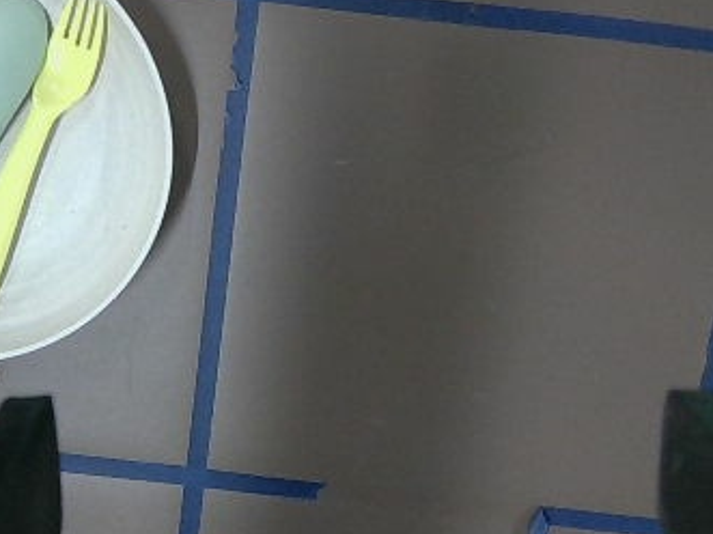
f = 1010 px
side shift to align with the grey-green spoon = Left 0.14 m.
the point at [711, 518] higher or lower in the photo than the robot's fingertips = Lower.
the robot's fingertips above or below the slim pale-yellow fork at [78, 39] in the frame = Below.
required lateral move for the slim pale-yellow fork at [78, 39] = Left.
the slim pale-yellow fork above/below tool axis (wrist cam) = Up 0.04 m.
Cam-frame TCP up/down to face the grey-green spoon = Up.
